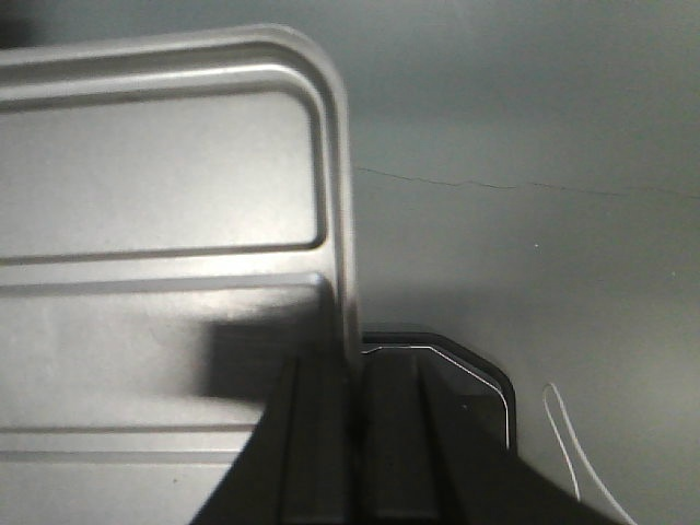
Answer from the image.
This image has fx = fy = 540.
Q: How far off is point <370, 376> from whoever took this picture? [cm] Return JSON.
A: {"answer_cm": 11.1}
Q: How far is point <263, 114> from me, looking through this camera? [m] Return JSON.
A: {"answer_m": 0.129}
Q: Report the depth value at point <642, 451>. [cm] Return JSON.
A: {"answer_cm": 102.2}
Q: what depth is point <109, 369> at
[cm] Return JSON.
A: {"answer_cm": 14.1}
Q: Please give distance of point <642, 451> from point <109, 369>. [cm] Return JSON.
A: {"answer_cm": 113.0}
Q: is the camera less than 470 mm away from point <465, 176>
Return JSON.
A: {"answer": false}
